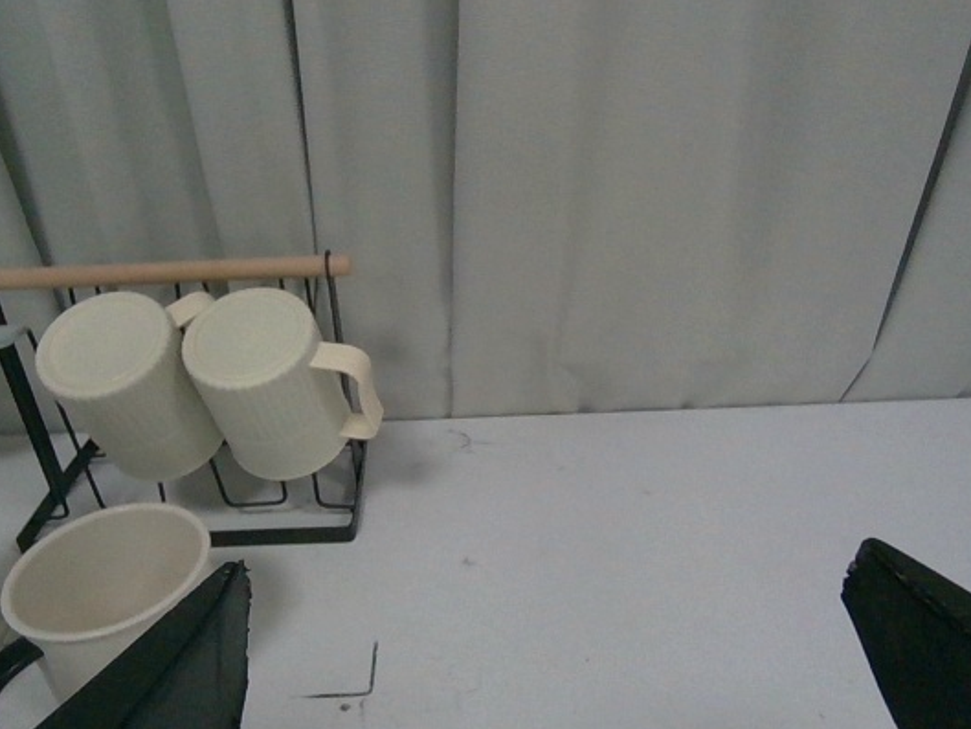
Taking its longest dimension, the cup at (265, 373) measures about 0.118 m.
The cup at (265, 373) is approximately 0.083 m in width.
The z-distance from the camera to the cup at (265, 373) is 0.395 m.
